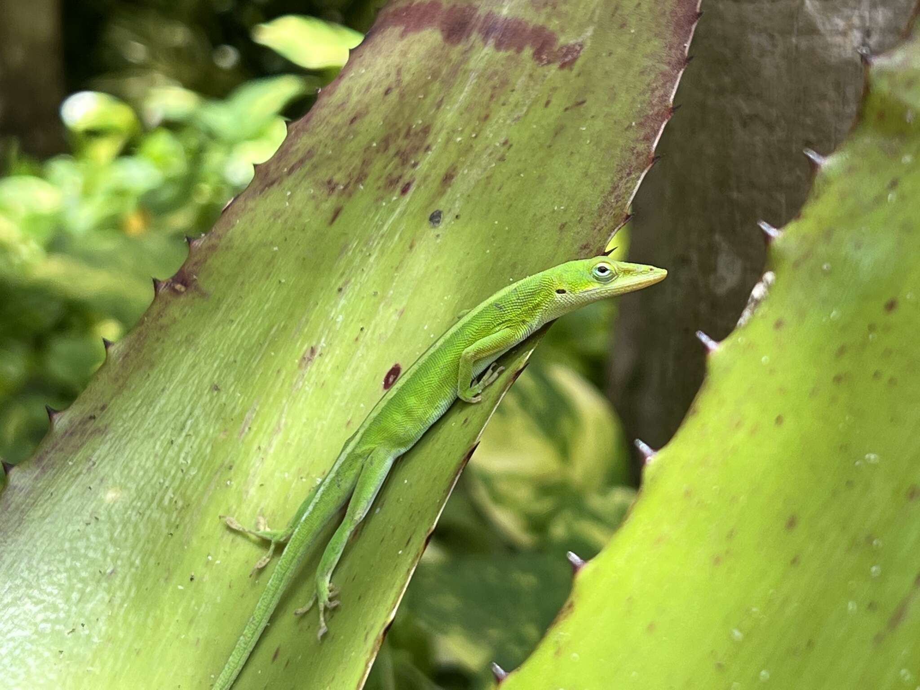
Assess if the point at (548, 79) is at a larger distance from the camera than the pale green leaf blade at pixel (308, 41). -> No.
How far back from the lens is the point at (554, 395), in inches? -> 23.0 in.
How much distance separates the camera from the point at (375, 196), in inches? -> 13.6 in.
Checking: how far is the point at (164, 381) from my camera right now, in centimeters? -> 33.2 cm.
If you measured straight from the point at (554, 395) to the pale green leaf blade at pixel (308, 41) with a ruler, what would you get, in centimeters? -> 25.1 cm.
